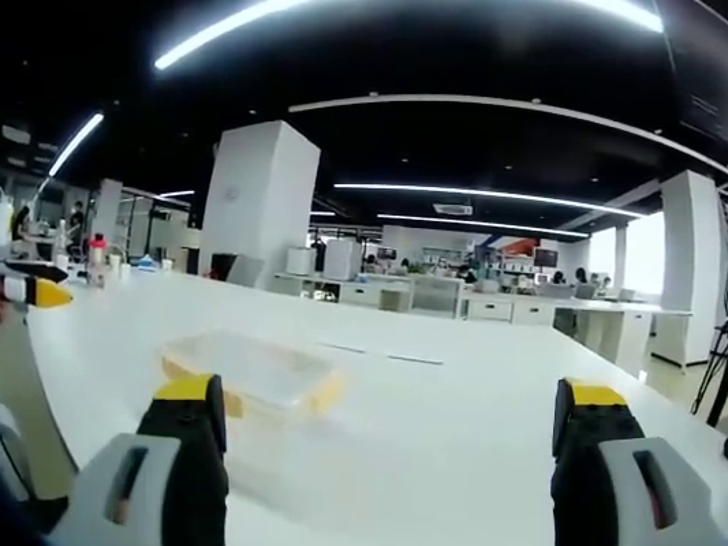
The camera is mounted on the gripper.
At what distance from the camera does the spot at (191, 299) appear? In metres, please. Leave out the unit. 0.89
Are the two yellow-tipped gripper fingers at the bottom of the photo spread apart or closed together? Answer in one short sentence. The two gripper fingers are spread apart.
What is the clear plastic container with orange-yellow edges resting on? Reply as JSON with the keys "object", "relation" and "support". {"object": "clear plastic container", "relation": "on", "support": "white table"}
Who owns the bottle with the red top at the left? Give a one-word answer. Unknown
